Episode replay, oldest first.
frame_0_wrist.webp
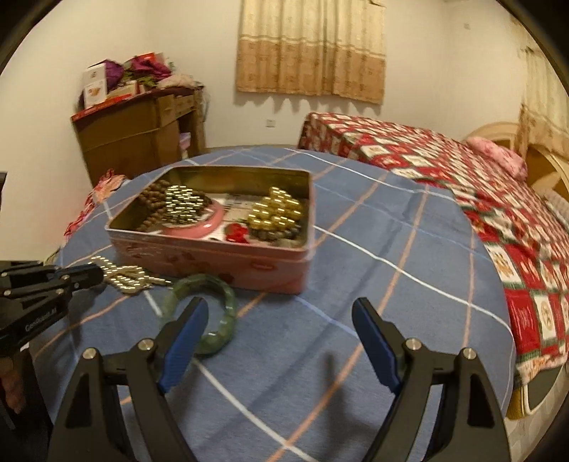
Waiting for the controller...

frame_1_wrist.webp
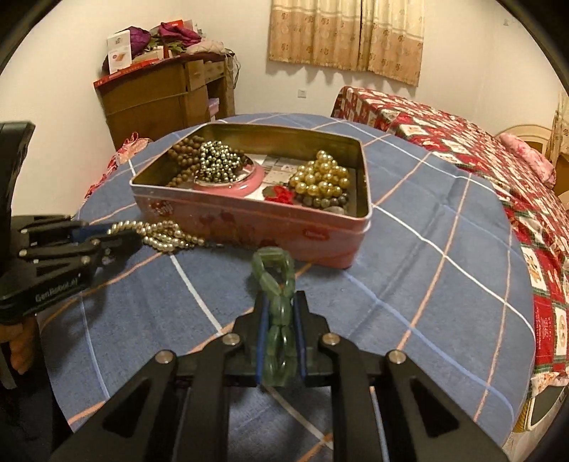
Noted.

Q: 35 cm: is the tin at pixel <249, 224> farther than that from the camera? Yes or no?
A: no
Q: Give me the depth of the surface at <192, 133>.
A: 22.5 cm
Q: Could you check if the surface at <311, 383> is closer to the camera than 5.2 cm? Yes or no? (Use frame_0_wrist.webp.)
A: no
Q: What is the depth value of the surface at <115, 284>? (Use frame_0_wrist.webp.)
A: 16.5 cm
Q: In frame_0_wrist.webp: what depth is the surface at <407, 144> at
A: 65.3 cm
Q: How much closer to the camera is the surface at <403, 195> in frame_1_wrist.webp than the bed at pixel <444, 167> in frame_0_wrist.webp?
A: 25.1 cm
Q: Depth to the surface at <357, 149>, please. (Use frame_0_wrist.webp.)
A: 62.8 cm
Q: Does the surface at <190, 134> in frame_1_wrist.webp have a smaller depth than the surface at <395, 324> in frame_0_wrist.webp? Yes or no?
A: no
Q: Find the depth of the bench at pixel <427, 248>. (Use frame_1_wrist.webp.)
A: 16.9 cm
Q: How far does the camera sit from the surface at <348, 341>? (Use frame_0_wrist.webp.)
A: 14.2 cm
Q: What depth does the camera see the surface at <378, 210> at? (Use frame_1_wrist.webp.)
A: 20.3 cm
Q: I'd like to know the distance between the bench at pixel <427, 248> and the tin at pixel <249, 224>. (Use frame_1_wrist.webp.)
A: 16.1 cm
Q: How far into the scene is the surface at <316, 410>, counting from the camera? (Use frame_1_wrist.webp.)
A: 9.0 cm
